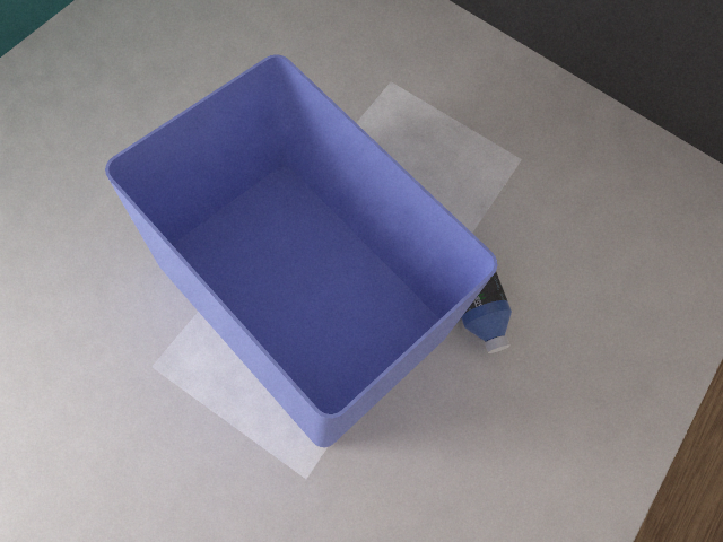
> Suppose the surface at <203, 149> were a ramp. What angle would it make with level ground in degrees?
90
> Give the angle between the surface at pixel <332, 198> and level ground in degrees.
90
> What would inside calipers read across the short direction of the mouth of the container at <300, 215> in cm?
23
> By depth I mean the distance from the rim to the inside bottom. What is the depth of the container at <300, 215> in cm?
23
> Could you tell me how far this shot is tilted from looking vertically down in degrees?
23
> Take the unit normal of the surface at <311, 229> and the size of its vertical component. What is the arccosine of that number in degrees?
0
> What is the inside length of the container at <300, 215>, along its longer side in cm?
34
